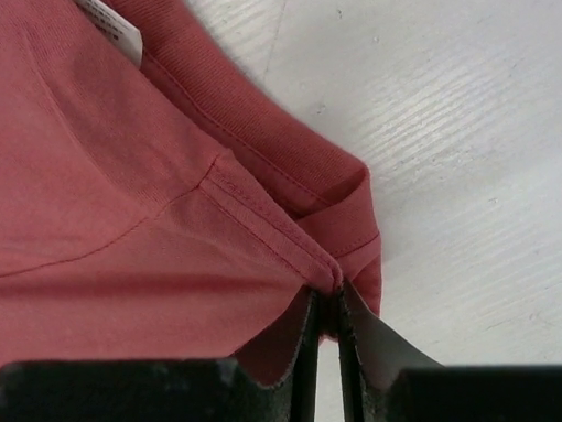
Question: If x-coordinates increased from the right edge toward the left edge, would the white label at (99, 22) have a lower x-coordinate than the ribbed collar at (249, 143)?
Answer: no

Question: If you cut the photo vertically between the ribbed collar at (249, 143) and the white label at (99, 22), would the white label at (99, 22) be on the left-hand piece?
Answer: yes

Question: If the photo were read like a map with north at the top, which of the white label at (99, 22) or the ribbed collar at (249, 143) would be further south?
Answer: the ribbed collar

